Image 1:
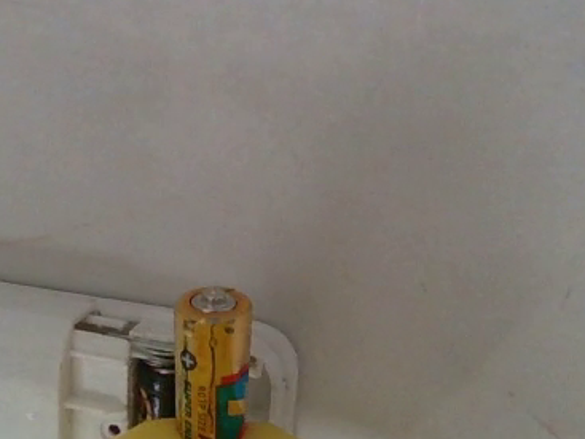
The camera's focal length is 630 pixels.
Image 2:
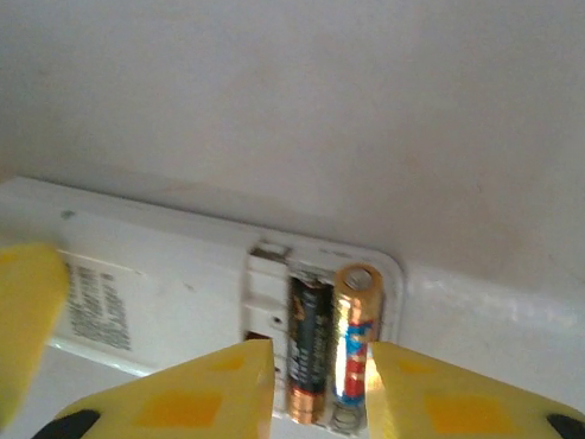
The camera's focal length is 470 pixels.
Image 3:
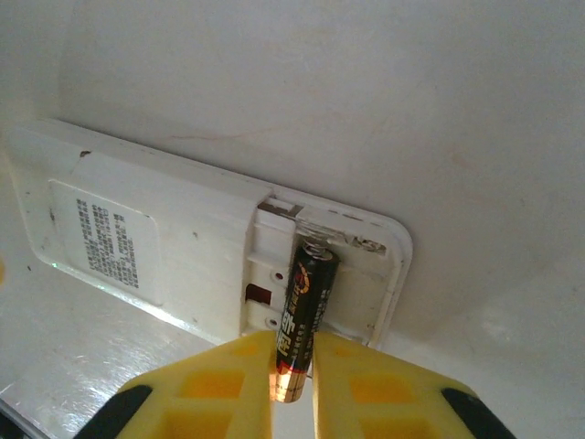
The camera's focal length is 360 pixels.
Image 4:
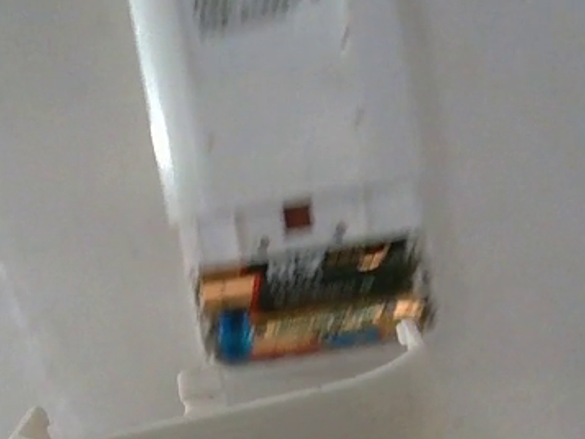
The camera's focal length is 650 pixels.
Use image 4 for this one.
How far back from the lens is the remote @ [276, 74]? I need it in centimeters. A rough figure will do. 13 centimeters
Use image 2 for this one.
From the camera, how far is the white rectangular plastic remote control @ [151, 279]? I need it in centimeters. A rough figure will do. 12 centimeters
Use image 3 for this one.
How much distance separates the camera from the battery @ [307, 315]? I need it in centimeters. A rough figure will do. 9 centimeters
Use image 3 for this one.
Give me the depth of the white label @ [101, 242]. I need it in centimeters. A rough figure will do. 11 centimeters
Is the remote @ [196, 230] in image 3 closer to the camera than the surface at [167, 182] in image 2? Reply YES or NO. YES
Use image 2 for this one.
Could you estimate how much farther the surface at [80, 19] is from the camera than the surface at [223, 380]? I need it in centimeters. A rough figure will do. 5 centimeters
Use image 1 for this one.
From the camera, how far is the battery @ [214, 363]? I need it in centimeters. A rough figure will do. 8 centimeters
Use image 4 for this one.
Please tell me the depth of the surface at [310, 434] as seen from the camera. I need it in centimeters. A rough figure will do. 7 centimeters
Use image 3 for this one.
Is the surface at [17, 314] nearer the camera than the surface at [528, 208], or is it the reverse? the surface at [528, 208]
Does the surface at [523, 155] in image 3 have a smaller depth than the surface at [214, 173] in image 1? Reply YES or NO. YES
